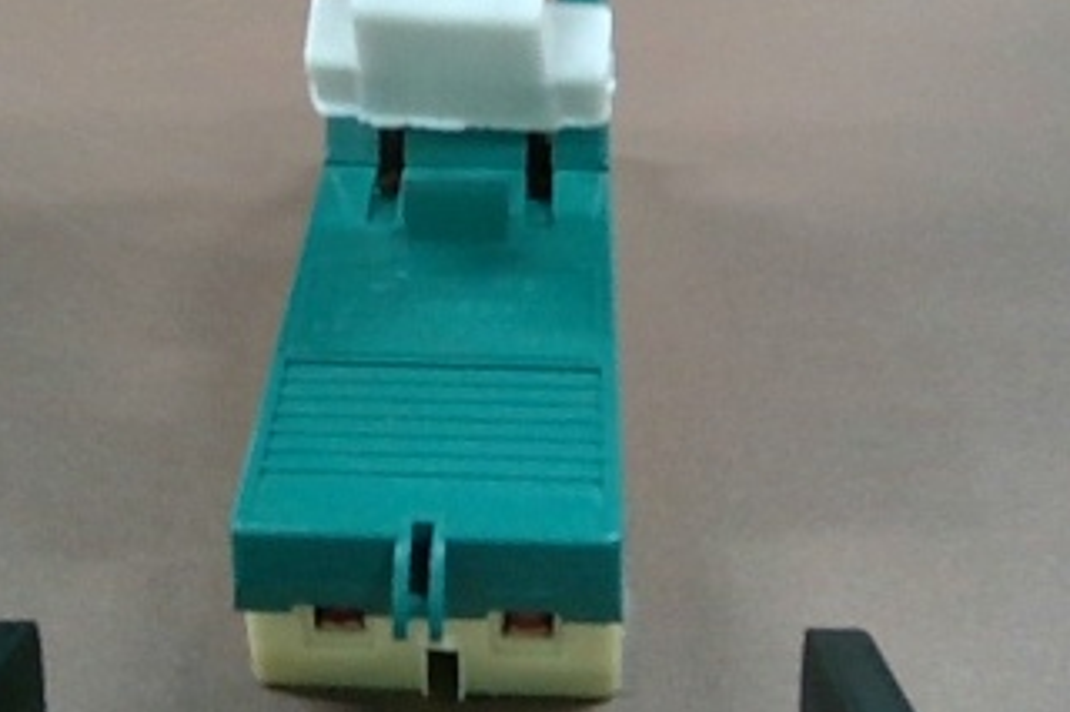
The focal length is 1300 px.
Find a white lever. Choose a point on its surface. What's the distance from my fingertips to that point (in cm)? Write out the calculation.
Where the fingertips would meet: pixel (420, 708), depth ≈ 16.4 cm
White lever: pixel (459, 48), depth ≈ 17.1 cm
Ahead = object depth - fingertip depth = 17.1 - 16.4 = 0.7 cm
Right of the fingertips ≈ 0.5 cm
Down from the fingertips ≈ -8.5 cm
Total distance = sqrt(ahead^2 + right^2 + down^2) = sqrt(0.7^2 + 0.5^2 + (-8.5)^2) = 8.5 cm
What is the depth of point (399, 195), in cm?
18.5
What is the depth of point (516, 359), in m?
0.160
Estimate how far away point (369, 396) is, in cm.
15.5
